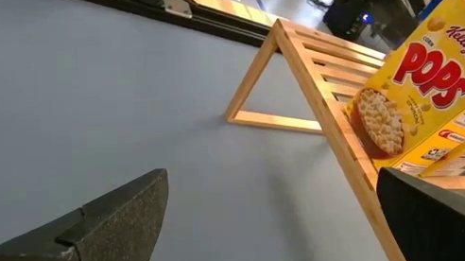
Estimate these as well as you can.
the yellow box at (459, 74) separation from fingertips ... 155mm.
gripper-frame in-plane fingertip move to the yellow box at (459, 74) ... Right 120mm and up 22mm.
